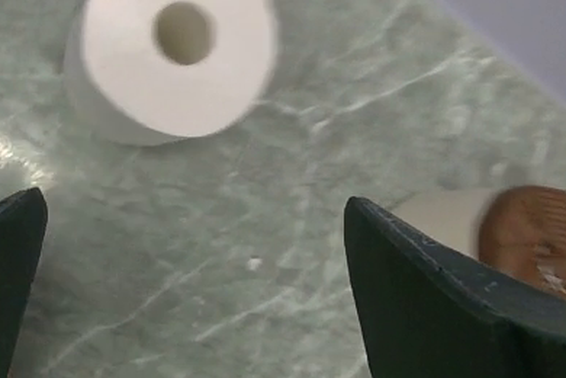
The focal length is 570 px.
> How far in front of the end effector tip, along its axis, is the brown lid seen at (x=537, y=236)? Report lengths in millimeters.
106 millimeters.
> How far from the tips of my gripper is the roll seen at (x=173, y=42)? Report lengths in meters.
0.189 meters.
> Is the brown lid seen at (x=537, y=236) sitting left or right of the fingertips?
Right.
